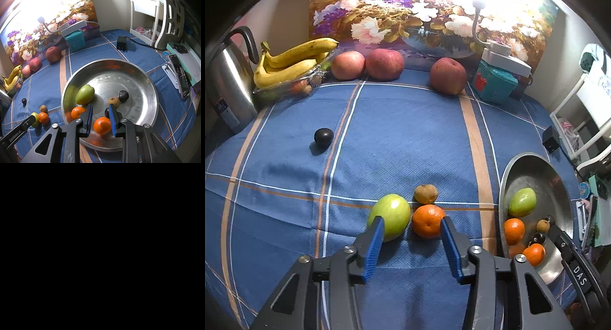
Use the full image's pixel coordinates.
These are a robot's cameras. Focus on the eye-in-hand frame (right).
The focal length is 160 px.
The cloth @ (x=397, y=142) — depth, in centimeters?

about 21.1 centimeters

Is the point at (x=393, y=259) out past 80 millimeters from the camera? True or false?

true

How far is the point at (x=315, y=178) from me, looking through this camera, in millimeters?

about 174 millimeters

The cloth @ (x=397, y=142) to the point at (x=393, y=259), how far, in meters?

about 0.150 meters

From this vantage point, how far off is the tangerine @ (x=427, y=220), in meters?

about 0.149 meters

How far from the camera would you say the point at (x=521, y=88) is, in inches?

about 12.2 inches

